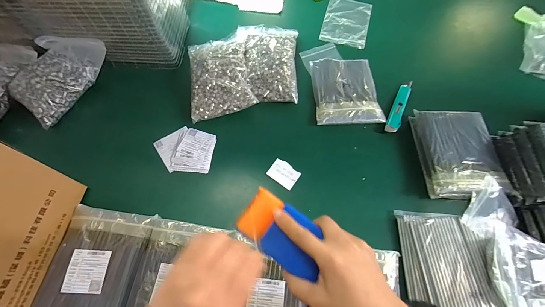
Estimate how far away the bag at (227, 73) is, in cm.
58.6
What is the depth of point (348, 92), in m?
0.58
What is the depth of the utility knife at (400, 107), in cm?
58.3
